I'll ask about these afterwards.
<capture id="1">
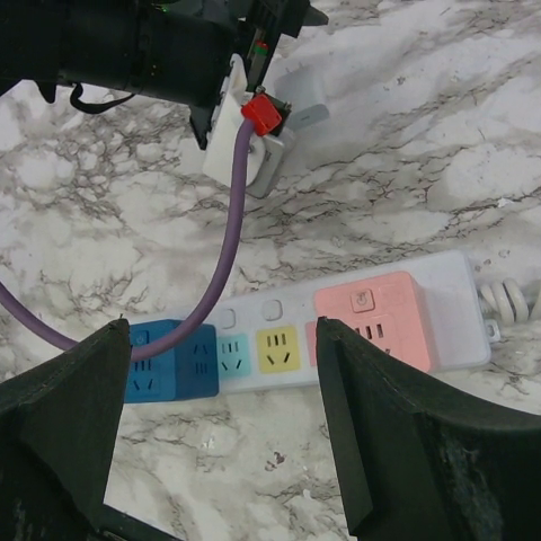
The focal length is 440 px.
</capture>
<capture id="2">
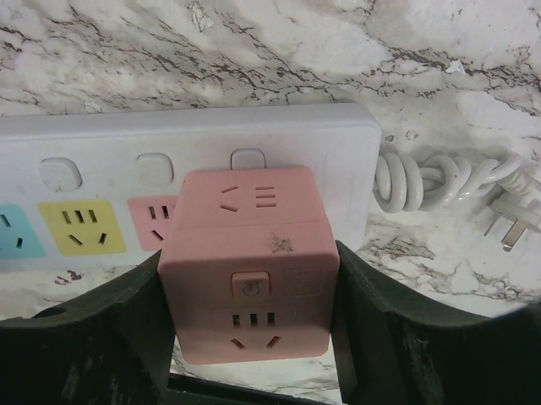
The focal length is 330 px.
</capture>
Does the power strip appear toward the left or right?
Left
